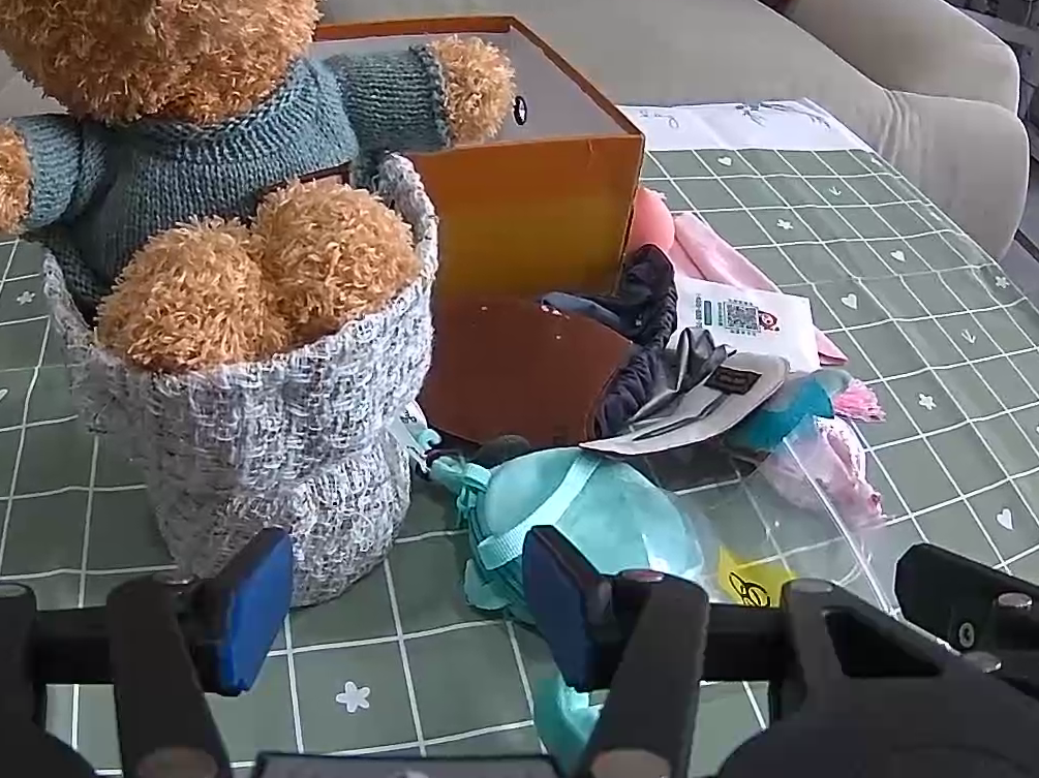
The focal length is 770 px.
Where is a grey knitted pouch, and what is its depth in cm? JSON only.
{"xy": [270, 436], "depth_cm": 22.0}
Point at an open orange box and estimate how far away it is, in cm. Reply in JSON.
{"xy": [539, 188], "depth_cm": 39.8}
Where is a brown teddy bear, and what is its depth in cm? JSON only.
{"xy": [156, 12], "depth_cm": 17.9}
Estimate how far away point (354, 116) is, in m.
0.260
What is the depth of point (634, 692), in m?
0.070
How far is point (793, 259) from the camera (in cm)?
50.8
